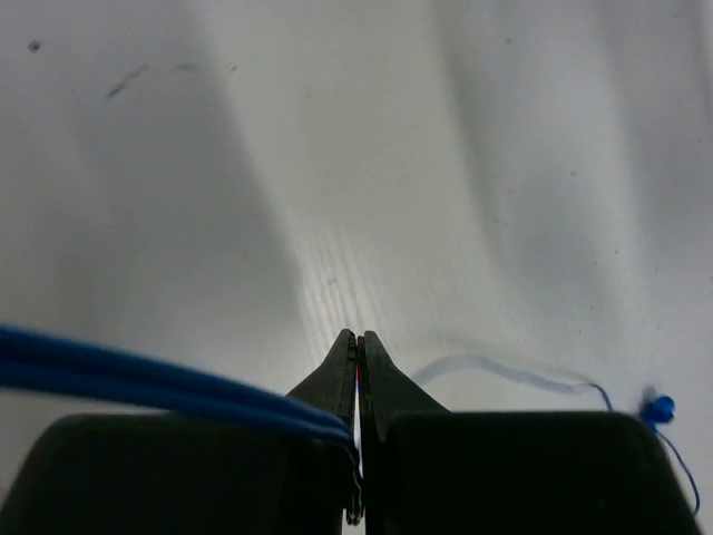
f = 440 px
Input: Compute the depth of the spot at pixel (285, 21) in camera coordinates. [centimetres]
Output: Roughly 21.5 cm.
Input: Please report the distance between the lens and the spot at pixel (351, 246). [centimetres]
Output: Estimated at 23.6 cm.
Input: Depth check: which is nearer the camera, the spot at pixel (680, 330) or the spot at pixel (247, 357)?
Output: The spot at pixel (247, 357) is closer to the camera.
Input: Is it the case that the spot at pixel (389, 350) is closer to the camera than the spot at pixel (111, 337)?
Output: no
